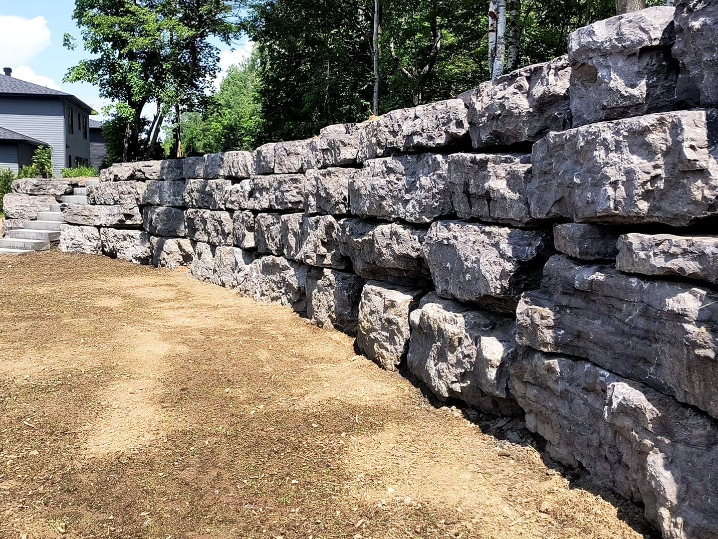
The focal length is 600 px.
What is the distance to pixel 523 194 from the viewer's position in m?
3.70

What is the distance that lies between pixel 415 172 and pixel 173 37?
14.9 meters

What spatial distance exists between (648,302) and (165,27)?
16.8 meters

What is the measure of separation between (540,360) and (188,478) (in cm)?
211

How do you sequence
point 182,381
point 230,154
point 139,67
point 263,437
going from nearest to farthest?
point 263,437 < point 182,381 < point 230,154 < point 139,67

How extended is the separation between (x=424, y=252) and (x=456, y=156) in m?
0.80

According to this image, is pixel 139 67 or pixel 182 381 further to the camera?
pixel 139 67

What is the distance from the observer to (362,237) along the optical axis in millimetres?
5683

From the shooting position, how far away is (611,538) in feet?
9.21

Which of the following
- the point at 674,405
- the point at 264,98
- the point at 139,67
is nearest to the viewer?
the point at 674,405

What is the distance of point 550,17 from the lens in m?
15.7

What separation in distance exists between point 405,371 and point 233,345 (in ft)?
6.12

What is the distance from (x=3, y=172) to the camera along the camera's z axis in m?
24.7

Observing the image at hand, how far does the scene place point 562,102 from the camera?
348 centimetres

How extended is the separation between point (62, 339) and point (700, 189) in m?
5.77

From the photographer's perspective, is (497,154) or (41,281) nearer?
(497,154)

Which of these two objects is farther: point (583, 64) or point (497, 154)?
point (497, 154)

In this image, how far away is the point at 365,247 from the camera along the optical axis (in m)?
5.64

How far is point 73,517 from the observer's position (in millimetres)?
2990

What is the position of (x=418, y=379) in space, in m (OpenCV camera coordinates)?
(0.47, 0.88, 4.82)

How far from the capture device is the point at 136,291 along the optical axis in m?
8.60

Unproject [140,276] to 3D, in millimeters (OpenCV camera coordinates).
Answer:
(-3680, 110, 9924)

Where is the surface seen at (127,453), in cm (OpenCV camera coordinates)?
(-145, 115, 367)
